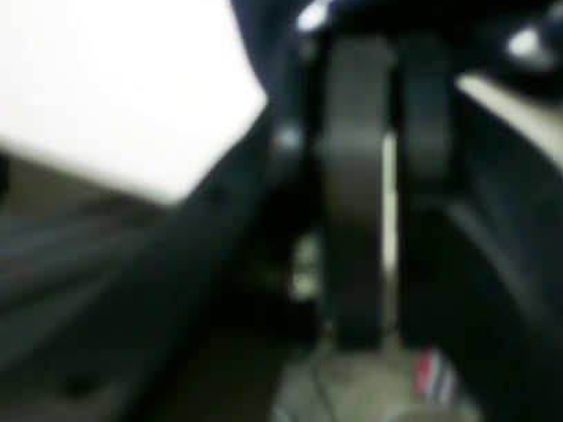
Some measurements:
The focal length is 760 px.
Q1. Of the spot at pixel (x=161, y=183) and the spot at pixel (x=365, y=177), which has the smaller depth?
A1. spot at pixel (x=365, y=177)

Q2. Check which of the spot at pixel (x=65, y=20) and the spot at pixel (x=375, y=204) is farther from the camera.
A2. spot at pixel (x=65, y=20)

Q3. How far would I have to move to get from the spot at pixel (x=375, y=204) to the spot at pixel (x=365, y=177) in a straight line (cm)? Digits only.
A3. 0.3

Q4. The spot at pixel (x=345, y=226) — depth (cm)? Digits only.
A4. 9.3

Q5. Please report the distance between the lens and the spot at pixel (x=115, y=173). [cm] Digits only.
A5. 22.2

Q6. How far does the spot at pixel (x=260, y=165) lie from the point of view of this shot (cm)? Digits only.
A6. 9.1

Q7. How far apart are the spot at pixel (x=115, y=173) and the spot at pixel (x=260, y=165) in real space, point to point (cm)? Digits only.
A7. 13.8

